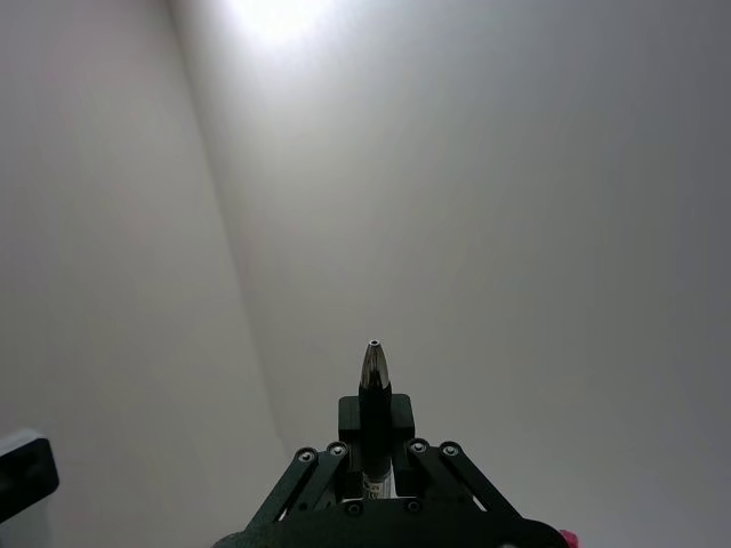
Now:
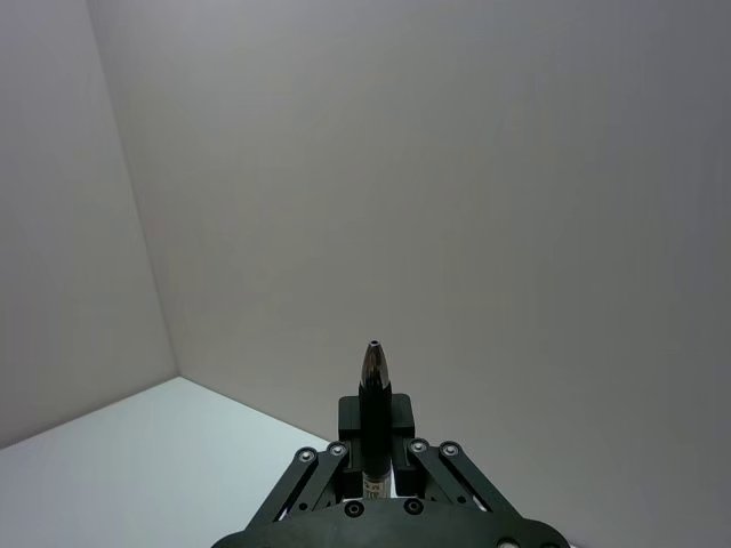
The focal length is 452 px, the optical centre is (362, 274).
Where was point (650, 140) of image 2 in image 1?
[605, 238]
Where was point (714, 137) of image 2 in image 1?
[639, 230]
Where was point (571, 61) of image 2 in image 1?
[544, 202]
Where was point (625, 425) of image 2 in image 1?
[664, 445]
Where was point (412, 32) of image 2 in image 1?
[445, 202]
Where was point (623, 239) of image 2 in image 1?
[611, 303]
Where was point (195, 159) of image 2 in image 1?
[303, 310]
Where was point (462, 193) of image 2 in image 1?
[499, 295]
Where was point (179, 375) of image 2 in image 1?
hidden
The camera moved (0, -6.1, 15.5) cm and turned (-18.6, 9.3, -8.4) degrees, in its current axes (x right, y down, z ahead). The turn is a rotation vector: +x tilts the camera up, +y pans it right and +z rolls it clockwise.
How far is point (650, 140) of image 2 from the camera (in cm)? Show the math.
Same point in image 1: (605, 238)
Lens distortion: small
With the camera's turn undone = (605, 238) rotated by (18.6, -9.3, 8.4) degrees = (543, 122)
Parallax in x = 543 - 650 = -107 px
Pixels from centre = 543 - 362 = 181 px
Depth = (focal length * move right - pixels from centre * move ahead) / parallax = (452 * 0 - 181 * 15.5) / (-107) = (0 - 2805.5) / (-107) = -2805.5 / (-107) = 26.2 cm
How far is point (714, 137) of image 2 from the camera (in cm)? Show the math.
Same point in image 1: (639, 230)
Lens distortion: small
With the camera's turn undone = (639, 230) rotated by (18.6, -9.3, 8.4) degrees = (575, 119)
Parallax in x = 575 - 714 = -139 px
Pixels from centre = 575 - 362 = 213 px
Depth = (focal length * move right - pixels from centre * move ahead) / parallax = (452 * 0 - 213 * 15.5) / (-139) = (0 - 3301.5) / (-139) = -3301.5 / (-139) = 23.8 cm
